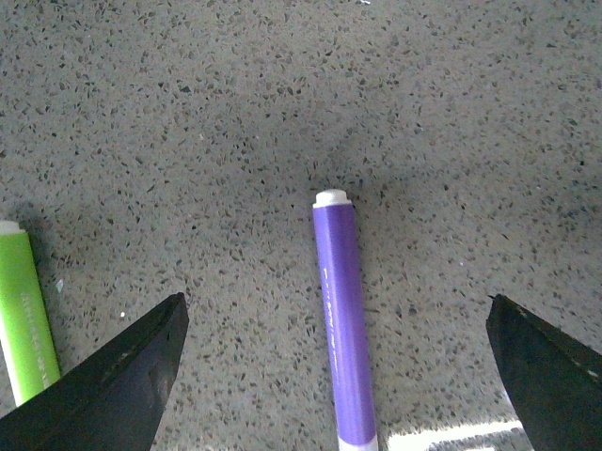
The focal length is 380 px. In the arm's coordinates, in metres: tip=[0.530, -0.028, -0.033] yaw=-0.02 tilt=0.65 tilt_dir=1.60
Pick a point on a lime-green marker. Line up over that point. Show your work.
Lime-green marker: pixel (28, 348)
Spot straight below the gripper: (326, 300)
Error right in the picture: about -0.116 m
Error up in the picture: about -0.021 m
Picture right, in the arm's axes = (cos(yaw), sin(yaw)) = (cos(-0.02), sin(-0.02)) = (1.000, -0.020)
Picture up, in the arm's axes = (-sin(yaw), cos(yaw)) = (0.020, 1.000)
Move = error right * picture right + error up * picture up = -0.116 * (1.000, -0.020) + (-0.021) * (0.020, 1.000) = (-0.116, -0.019) m
New position = tip + move = (0.530, -0.028) + (-0.116, -0.019) = (0.414, -0.047) m
Distance to move = sqrt((-0.116)^2 + (-0.019)^2) = 0.118 m
Lined up before the move (within 0.02 m)? 0.118 >= 0.02, so no
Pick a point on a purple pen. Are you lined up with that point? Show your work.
Purple pen: pixel (333, 210)
Spot straight below the gripper: (326, 300)
Error right in the picture: about 0.002 m
Error up in the picture: about 0.034 m
Picture right, in the arm's axes = (cos(yaw), sin(yaw)) = (cos(-0.02), sin(-0.02)) = (1.000, -0.020)
Picture up, in the arm's axes = (-sin(yaw), cos(yaw)) = (0.020, 1.000)
Move = error right * picture right + error up * picture up = 0.002 * (1.000, -0.020) + 0.034 * (0.020, 1.000) = (0.003, 0.034) m
New position = tip + move = (0.530, -0.028) + (0.003, 0.034) = (0.533, 0.006) m
Distance to move = sqrt(0.003^2 + 0.034^2) = 0.034 m
Lined up (within 0.02 m)? 0.034 >= 0.02, so no
